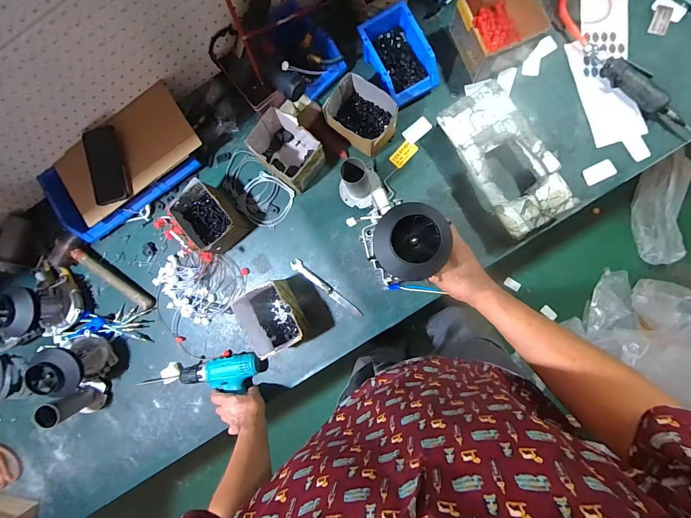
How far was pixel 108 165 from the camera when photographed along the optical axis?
2.494ft

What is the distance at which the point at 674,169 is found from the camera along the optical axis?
126.1 cm

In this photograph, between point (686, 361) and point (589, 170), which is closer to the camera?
point (589, 170)

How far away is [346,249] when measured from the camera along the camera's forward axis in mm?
771

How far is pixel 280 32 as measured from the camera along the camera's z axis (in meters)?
0.75

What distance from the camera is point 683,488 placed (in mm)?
234

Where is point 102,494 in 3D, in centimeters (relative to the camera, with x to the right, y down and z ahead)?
(-59.2, 57.4, 79.6)

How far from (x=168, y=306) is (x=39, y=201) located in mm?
440

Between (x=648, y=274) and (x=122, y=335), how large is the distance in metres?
1.93

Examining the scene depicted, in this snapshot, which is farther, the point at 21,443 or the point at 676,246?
the point at 676,246

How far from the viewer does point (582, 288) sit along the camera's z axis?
139.5cm

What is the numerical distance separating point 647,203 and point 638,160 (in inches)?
33.22

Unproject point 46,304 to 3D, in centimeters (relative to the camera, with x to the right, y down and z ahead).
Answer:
(-67.0, 10.2, 73.2)

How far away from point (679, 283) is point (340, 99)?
5.369 feet

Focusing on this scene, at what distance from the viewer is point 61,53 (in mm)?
589

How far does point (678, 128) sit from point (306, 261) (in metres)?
0.86

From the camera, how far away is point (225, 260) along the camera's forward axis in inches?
31.74

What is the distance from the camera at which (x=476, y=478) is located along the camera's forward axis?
23.0 cm

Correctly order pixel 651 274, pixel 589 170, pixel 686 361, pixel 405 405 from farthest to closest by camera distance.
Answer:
pixel 651 274 > pixel 686 361 > pixel 589 170 > pixel 405 405

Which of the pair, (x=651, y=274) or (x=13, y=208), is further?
(x=651, y=274)

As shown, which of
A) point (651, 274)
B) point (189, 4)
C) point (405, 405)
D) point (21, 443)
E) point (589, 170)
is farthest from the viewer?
point (651, 274)

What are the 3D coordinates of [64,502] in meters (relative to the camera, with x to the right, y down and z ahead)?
(-0.675, 0.583, 0.783)

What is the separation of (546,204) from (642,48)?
42.1cm
